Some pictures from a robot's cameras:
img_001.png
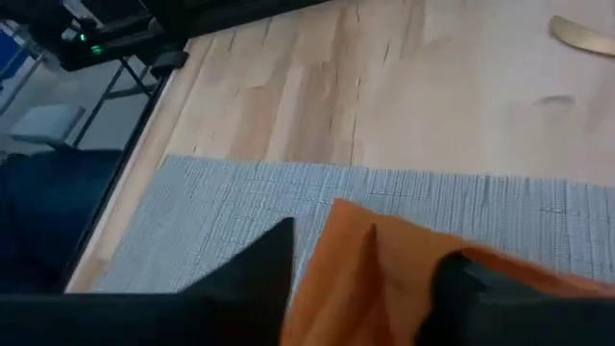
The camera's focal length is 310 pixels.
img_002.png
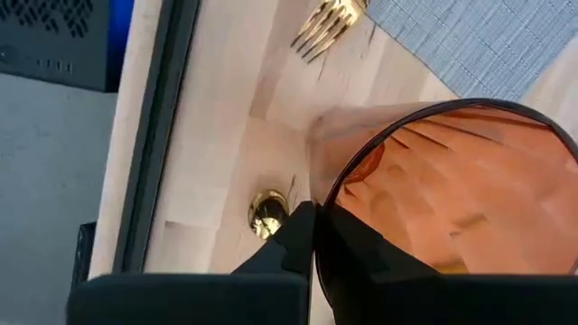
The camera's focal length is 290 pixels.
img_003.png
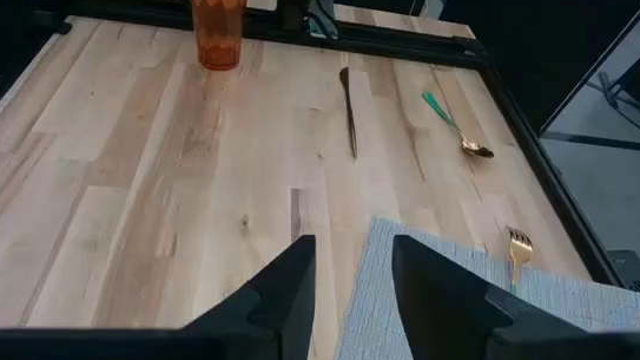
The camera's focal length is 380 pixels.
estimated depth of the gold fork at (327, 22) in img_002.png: 8.0 inches
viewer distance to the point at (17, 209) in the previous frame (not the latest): 38.8 inches
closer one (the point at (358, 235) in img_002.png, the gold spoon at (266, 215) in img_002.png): the point at (358, 235) in img_002.png
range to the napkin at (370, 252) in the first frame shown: 7.1 inches
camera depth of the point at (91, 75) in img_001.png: 95.8 inches
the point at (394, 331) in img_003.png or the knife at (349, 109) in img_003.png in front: the point at (394, 331) in img_003.png
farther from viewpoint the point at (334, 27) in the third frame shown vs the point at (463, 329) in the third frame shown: the point at (334, 27) in the third frame shown
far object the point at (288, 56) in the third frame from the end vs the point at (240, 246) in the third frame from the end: the point at (288, 56) in the third frame from the end
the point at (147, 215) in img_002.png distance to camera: 9.0 inches
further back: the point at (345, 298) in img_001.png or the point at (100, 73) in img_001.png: the point at (100, 73) in img_001.png
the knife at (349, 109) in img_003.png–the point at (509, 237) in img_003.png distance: 11.1 inches
